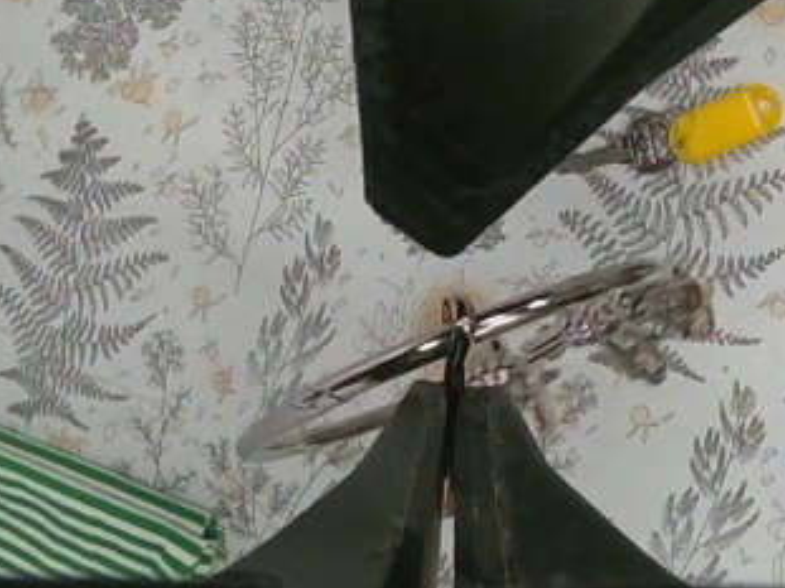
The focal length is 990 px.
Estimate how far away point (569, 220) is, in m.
0.429
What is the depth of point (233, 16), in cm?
47.6
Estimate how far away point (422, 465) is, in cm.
10.3
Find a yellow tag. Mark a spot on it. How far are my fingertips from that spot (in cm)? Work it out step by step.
Where the fingertips would meet: at (445, 401), depth ≈ 14.9 cm
Yellow tag: at (735, 119), depth ≈ 40.6 cm
Ahead = object depth - fingertip depth = 40.6 - 14.9 = 25.7 cm
Right of the fingertips ≈ 11.4 cm
Down from the fingertips ≈ -8.4 cm
Total distance = √(ahead² + right² + down²) = √(25.7² + 11.4² + (-8.4)²) = 29.3 cm
